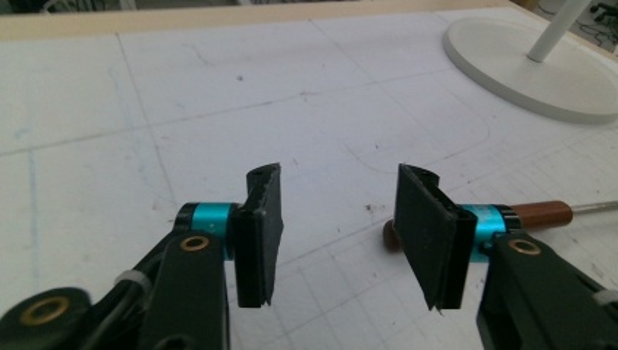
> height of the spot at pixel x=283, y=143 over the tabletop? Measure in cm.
Measured up from the tabletop, the spot at pixel x=283, y=143 is at 0.0 centimeters.
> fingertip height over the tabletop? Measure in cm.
To bring its tips level with the tabletop, the hand must descend 6.8 centimeters.
